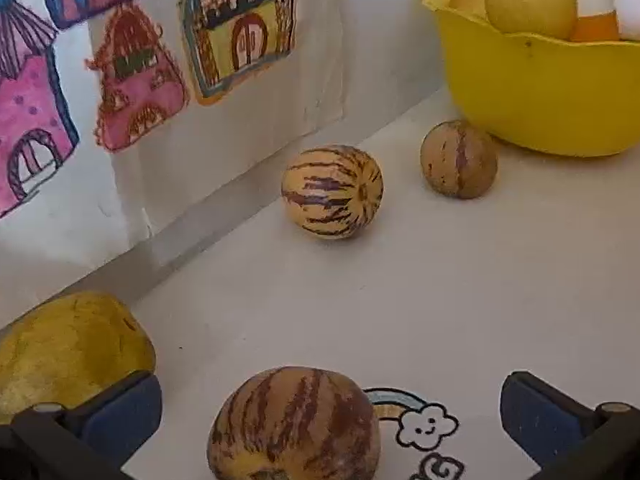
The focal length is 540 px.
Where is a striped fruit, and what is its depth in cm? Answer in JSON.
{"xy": [295, 439], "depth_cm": 14.2}
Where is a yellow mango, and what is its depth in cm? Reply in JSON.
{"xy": [62, 356], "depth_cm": 15.9}
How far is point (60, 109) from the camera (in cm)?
18.2
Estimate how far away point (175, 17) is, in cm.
21.1
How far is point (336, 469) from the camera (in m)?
0.143
